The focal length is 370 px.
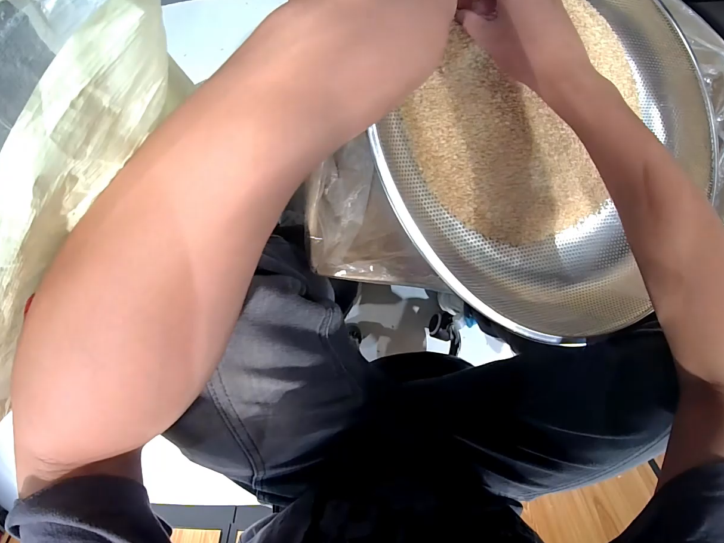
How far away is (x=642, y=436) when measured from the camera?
0.214 metres

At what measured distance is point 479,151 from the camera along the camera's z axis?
297mm

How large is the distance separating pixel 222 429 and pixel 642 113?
511 mm

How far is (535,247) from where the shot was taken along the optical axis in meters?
0.329

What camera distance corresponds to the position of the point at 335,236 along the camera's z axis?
12.15 inches

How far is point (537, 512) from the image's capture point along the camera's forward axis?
76.1cm

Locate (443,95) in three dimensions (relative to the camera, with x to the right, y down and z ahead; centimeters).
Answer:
(7.1, -15.0, 28.1)

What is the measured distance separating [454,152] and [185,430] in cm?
30.1

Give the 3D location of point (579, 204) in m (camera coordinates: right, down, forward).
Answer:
(0.223, -0.071, 0.322)

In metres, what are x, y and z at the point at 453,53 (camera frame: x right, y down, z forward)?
(0.083, -0.194, 0.275)

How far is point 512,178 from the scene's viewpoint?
0.307m

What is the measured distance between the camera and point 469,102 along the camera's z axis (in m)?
0.283

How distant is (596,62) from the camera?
272 millimetres

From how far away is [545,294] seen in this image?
0.313m

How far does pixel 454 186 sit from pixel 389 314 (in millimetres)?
441

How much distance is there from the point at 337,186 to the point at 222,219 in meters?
0.198
